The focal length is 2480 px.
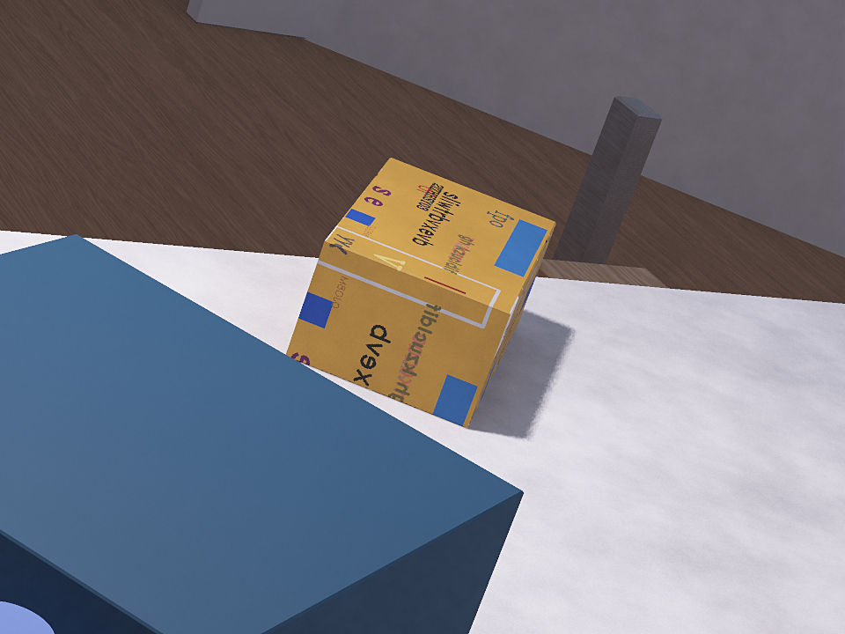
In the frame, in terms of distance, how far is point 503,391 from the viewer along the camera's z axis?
1256 millimetres

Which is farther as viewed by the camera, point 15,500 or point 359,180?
point 359,180

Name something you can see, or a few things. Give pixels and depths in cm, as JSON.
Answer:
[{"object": "box", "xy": [421, 291], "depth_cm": 118.1}]

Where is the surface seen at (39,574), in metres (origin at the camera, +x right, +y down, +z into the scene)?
(-0.119, 0.080, 0.768)

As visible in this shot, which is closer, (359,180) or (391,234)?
(391,234)

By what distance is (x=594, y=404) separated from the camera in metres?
1.279

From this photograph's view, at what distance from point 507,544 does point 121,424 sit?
28.7 cm

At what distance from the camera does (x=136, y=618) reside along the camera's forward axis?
753 mm

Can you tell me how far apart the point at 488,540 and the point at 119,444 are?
14.8cm

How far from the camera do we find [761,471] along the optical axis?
4.173 ft

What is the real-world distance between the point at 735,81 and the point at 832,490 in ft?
9.677

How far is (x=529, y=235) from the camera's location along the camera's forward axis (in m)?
1.282

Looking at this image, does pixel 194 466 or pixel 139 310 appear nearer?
pixel 194 466

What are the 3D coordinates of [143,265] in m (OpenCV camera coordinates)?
(-0.140, -0.026, 1.250)

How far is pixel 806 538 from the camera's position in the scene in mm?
1215

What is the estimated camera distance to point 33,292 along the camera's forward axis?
0.937 meters

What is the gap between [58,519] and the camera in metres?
0.790

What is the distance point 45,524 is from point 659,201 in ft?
11.254
